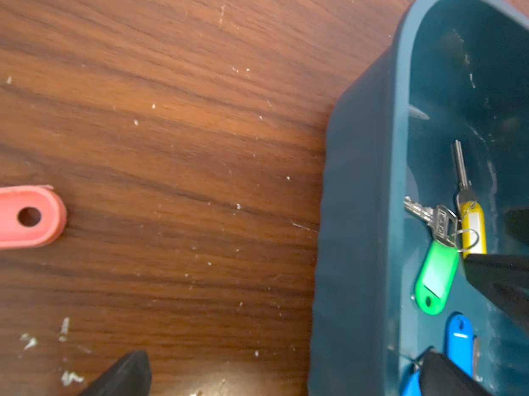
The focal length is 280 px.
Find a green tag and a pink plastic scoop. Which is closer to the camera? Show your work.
Green tag: pixel (431, 287), depth ≈ 16.9 cm
Pink plastic scoop: pixel (12, 217), depth ≈ 9.5 cm
Depths: 9.5 < 16.9
Closer: pink plastic scoop
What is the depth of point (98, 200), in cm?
11.0
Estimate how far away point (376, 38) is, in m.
0.182
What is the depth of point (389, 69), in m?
0.096
